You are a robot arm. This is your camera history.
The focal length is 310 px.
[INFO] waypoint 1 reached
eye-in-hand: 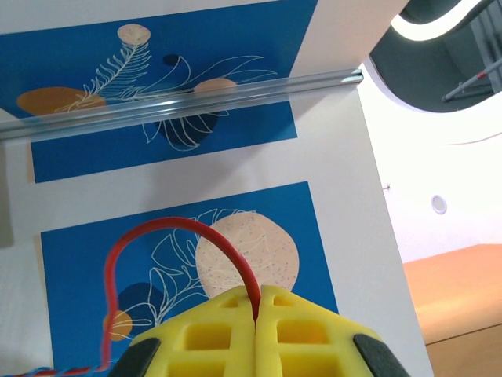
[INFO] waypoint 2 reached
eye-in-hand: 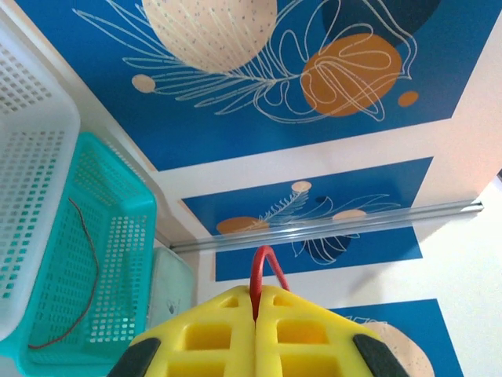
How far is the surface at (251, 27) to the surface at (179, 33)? Just about 0.10 m.
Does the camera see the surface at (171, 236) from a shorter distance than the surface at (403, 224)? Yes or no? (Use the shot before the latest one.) yes
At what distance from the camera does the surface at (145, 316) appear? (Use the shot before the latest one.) The camera is 0.66 m from the surface at (145, 316).
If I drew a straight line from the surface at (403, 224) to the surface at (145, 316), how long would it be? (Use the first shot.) About 1.98 m.
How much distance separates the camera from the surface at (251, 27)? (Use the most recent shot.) Close to 0.42 m.
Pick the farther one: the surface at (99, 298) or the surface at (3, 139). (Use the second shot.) That's the surface at (99, 298).
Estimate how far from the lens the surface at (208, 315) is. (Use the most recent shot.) I'd say 0.07 m.
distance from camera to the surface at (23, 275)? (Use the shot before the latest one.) Estimated at 0.65 m.
